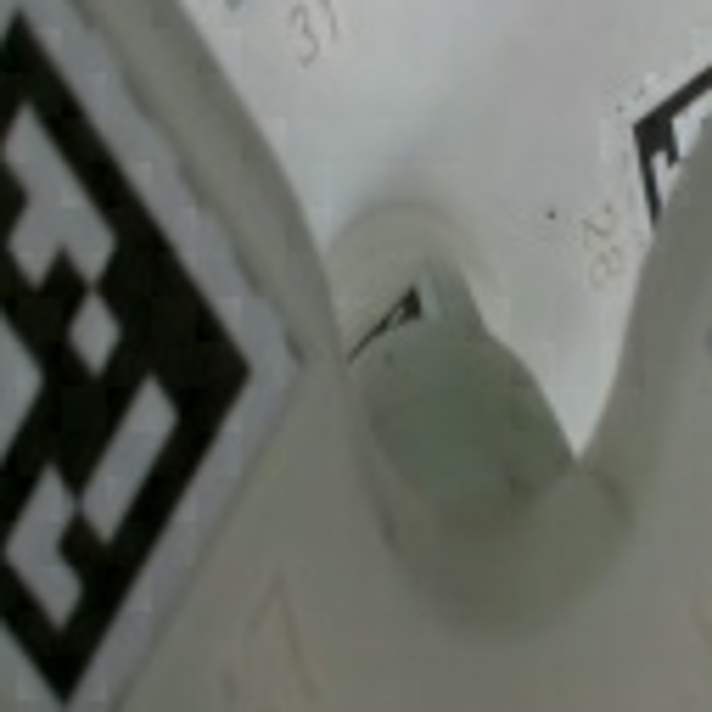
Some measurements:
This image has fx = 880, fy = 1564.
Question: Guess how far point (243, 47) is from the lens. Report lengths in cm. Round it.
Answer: Estimated at 16 cm.

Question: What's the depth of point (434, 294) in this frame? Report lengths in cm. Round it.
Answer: It's roughly 16 cm from the lens.

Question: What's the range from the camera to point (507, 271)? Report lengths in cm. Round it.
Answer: Approximately 17 cm.

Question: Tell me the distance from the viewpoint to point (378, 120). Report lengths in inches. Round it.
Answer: 7 in from the camera.

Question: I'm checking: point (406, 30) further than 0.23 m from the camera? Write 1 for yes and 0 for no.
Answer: 0

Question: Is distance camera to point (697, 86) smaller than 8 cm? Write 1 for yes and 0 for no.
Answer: 0

